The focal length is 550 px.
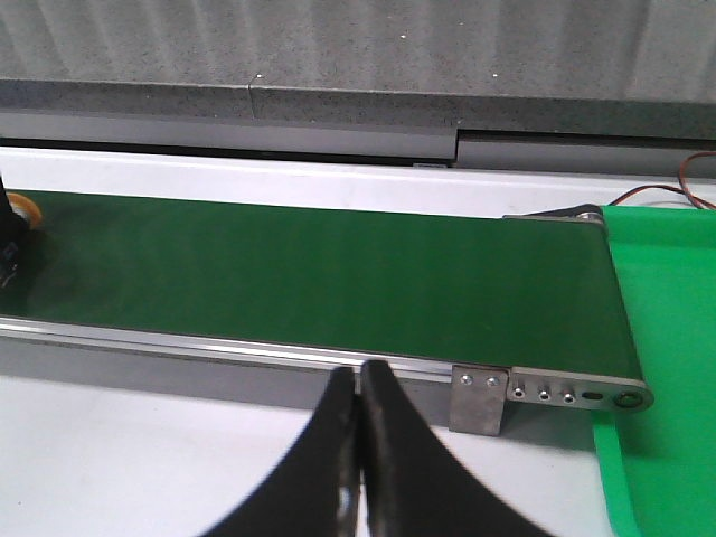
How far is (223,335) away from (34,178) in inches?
17.43

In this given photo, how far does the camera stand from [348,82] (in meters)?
0.60

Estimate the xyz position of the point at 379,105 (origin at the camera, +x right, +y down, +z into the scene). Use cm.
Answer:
(2.7, -16.0, 58.9)

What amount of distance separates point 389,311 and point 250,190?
31.0 centimetres

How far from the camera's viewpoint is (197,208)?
47.5cm

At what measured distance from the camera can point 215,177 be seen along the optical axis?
652 mm

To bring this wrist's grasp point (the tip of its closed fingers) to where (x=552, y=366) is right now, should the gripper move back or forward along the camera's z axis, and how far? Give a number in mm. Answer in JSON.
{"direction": "forward", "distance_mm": 217}

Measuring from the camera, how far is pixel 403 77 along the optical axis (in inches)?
23.84

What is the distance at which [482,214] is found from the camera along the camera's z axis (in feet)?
1.88

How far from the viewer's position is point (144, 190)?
25.04 inches

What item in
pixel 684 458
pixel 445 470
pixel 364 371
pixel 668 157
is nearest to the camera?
pixel 445 470

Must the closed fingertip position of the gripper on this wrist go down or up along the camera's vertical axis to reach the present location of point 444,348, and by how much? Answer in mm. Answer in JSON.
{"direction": "down", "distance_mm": 27}

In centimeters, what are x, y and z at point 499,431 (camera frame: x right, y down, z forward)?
(9.8, 11.9, 37.4)

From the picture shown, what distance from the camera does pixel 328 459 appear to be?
0.253 ft

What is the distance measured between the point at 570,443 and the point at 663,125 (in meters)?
0.35

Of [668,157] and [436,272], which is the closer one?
[436,272]

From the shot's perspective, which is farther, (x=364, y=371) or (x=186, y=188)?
(x=186, y=188)

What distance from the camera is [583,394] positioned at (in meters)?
0.33

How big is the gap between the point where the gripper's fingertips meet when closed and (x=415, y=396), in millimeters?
272

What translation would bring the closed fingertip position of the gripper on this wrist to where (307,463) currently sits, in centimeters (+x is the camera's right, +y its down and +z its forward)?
(-0.9, -0.3, -4.1)

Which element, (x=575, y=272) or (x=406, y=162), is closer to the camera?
(x=575, y=272)

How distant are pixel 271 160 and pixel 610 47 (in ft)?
1.37

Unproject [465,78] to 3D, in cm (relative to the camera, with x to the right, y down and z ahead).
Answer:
(12.0, -19.0, 59.6)

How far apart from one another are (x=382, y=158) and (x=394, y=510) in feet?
2.01

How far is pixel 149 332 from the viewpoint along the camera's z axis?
37.2 centimetres

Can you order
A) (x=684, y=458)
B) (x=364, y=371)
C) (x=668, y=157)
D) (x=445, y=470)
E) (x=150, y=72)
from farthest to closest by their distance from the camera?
(x=150, y=72)
(x=668, y=157)
(x=684, y=458)
(x=364, y=371)
(x=445, y=470)

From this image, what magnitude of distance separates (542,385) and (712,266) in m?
0.27
